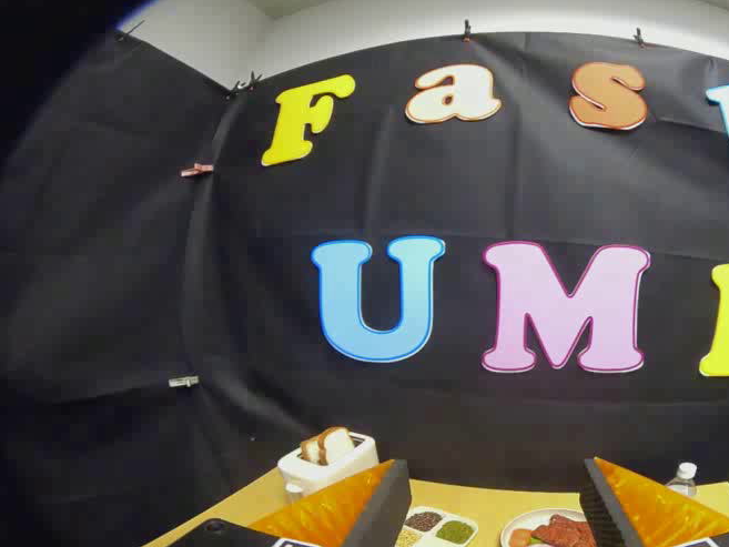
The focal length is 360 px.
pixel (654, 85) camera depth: 24.0 inches.
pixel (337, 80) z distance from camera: 39.2 inches.
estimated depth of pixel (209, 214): 46.2 inches.
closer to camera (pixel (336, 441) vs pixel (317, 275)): Pixel (336, 441).
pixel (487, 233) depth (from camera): 30.2 inches.
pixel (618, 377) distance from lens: 23.9 inches.
